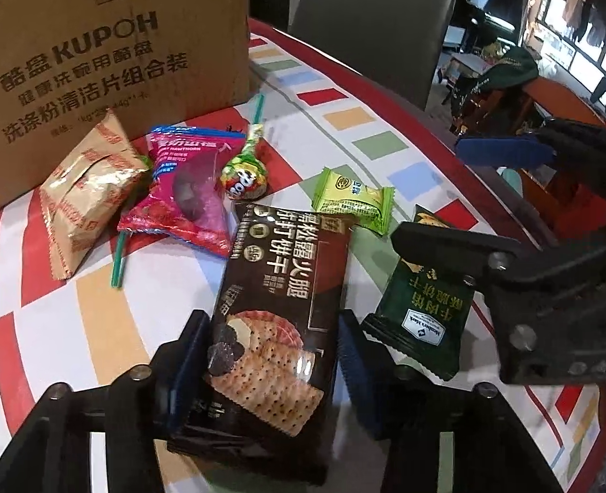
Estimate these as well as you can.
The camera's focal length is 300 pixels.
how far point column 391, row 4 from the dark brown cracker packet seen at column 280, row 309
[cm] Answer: roughly 67 centimeters
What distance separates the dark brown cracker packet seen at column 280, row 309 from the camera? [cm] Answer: It's about 11 centimeters away.
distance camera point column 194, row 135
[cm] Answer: Depth: 15 centimeters.
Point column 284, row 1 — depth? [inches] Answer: Somewhere near 80 inches.
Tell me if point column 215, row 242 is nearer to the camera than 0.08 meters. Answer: no
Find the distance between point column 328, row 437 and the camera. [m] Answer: Its depth is about 0.10 meters.
